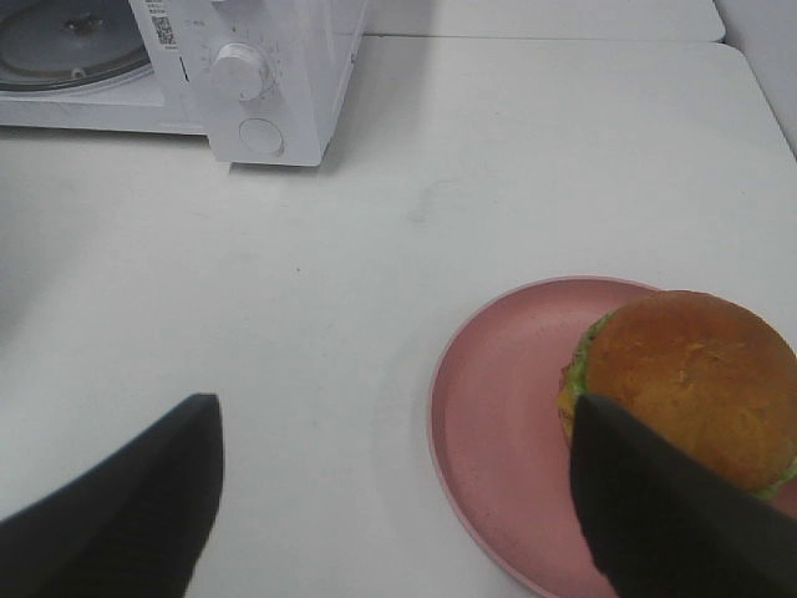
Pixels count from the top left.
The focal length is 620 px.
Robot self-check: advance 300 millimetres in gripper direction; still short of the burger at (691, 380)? No.
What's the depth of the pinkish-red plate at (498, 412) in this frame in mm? ~370 millimetres.
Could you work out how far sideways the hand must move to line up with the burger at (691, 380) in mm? 131 millimetres right.
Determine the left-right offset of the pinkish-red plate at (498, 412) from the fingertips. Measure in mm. 63 millimetres right.
